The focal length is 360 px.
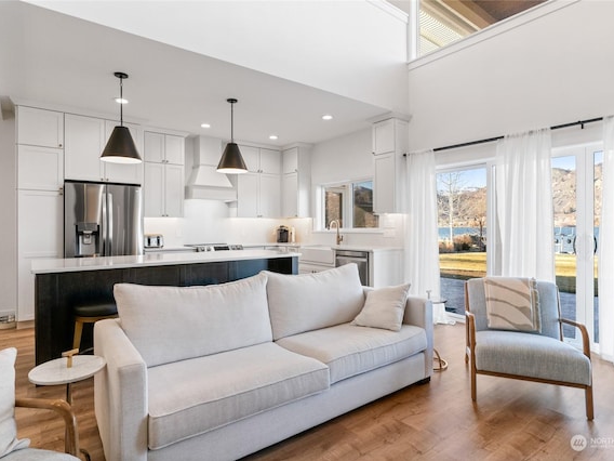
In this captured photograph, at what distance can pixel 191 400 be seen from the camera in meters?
1.69

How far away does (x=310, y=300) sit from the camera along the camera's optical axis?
9.14 feet

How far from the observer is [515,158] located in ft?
13.1

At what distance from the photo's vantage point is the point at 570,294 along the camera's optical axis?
3.84m

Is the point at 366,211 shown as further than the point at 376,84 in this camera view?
Yes

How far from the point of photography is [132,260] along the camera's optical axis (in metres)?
3.45

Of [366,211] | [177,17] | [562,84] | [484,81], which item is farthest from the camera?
[366,211]

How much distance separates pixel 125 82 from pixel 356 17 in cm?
282

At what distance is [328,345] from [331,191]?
4627mm

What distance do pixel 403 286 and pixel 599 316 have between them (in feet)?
6.81

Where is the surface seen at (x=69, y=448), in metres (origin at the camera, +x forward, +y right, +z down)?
(1.39, -0.91, 0.84)

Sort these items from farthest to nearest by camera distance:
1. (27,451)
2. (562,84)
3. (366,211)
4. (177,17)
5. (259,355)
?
(366,211)
(562,84)
(177,17)
(259,355)
(27,451)

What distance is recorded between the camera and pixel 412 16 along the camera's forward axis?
5.23 metres

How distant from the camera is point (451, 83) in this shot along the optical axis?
4706 millimetres

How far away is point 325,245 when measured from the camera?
6568mm

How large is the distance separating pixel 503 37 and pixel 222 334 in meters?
4.46

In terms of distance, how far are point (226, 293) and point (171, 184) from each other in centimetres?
378

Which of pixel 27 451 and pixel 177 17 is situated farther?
pixel 177 17

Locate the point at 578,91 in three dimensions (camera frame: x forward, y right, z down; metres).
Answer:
(3.60, 2.69, -1.37)

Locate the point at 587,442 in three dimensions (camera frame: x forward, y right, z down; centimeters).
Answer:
(210, 162, 122)

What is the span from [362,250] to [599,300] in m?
2.58

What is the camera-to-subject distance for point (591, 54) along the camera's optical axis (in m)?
3.53

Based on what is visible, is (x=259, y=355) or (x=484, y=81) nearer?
(x=259, y=355)
